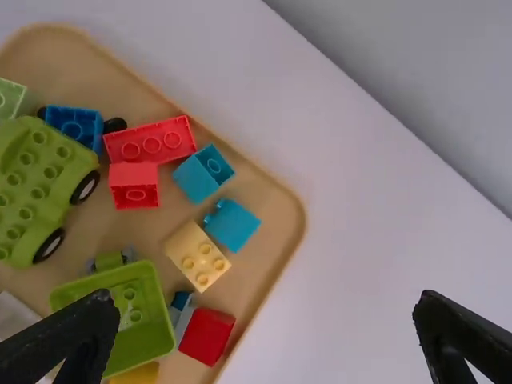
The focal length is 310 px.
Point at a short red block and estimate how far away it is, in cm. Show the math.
Location: (133, 183)
Endpoints: (109, 186), (158, 185)
Span in the image = sqrt((158 - 109)^2 + (186 - 185)^2) = 49 px
Actual span: about 3.2 cm
Distance from the camera = focal length * actual span / span in the image = 310 * 3.2 / 49 = 20.2 cm
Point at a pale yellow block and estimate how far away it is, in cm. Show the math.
Location: (198, 255)
Endpoints: (175, 232), (217, 279)
Span in the image = sqrt((217 - 175)^2 + (279 - 232)^2) = 63 px
Actual span: about 4.9 cm
Distance from the camera = focal length * actual span / span in the image = 310 * 4.9 / 63 = 24.1 cm
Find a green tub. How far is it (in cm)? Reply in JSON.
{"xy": [148, 327], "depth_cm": 21.3}
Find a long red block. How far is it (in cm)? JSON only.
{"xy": [151, 142], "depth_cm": 24.0}
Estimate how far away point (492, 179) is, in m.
0.355
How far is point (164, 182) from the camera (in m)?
0.252
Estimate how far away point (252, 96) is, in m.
0.278
